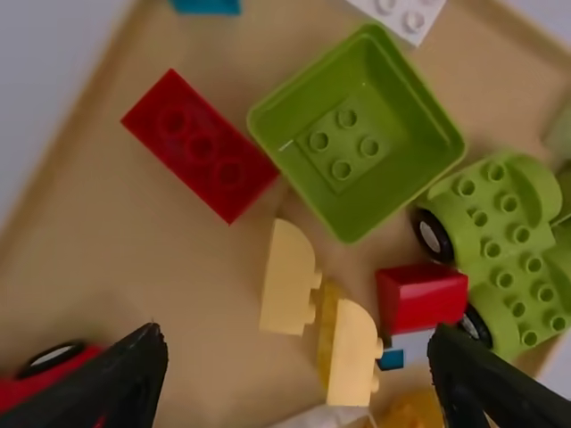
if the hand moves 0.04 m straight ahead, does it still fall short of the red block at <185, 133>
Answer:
yep
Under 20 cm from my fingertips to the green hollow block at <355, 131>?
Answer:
yep
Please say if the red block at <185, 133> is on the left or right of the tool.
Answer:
left
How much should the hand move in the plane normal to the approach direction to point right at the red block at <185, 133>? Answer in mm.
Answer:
49 mm to the left, 38 mm up
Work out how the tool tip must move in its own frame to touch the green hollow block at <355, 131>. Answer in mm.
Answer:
28 mm to the right, 37 mm up, 92 mm forward
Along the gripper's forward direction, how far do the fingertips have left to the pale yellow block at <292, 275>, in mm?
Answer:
54 mm
